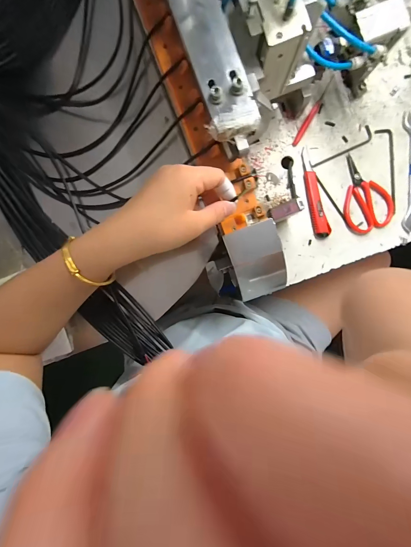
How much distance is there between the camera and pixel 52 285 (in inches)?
9.63

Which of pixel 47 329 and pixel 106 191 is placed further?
pixel 106 191

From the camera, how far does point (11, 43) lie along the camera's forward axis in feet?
0.939

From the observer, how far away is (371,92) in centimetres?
40.6

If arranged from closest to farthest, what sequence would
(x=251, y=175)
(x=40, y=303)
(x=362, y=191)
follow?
1. (x=40, y=303)
2. (x=251, y=175)
3. (x=362, y=191)

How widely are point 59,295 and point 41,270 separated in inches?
1.23

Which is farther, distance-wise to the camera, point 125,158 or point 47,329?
point 125,158

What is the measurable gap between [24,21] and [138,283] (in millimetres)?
345

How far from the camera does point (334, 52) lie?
1.030 feet

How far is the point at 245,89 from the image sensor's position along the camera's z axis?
0.214 metres

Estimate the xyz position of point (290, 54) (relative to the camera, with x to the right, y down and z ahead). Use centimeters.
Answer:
(8.8, -22.7, 25.5)

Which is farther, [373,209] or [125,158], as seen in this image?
[373,209]

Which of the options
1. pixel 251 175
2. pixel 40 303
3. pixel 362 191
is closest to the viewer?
pixel 40 303

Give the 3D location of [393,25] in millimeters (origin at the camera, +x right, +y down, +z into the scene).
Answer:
(232, -306, 303)

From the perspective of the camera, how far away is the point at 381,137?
412mm

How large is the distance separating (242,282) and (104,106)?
0.299 meters

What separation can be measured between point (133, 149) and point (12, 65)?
0.166 metres

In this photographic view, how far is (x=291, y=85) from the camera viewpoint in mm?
331

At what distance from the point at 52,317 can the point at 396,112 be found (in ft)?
1.933

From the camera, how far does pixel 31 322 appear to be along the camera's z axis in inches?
9.56

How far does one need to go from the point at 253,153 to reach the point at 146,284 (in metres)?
0.285

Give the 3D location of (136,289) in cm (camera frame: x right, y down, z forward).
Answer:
(-11.3, 2.7, 40.3)

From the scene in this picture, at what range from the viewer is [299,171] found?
41.8 centimetres
